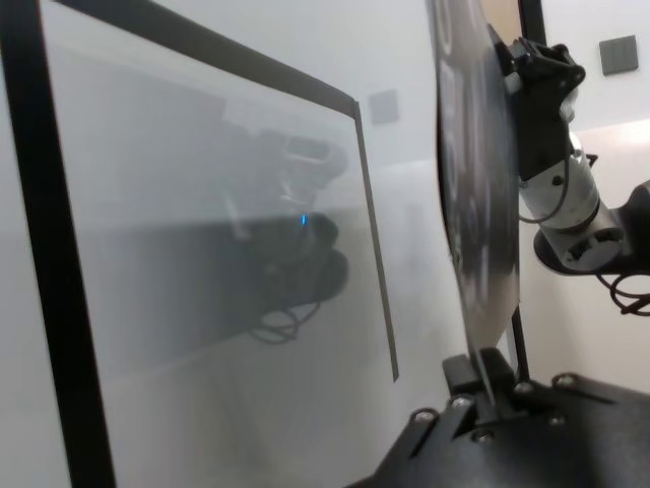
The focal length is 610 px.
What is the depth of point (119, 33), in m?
0.206
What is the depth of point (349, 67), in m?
0.445
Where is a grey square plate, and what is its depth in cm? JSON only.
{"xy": [619, 53], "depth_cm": 160.7}
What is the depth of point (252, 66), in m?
0.297
